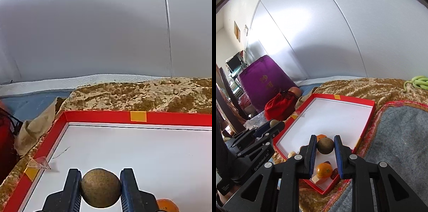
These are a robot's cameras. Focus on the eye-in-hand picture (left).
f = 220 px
Distance of the round brown fruit at 101,188 from the lens? -> 0.103 metres
depth of point 146,211 -> 0.082 metres
how far away is point 25,203 from the camera in this shot -> 0.241 metres
Tell me the distance from the viewpoint to the red tray at 143,117. -> 0.327 metres
Which is the far one, point 196,95 or point 32,83? -> point 32,83
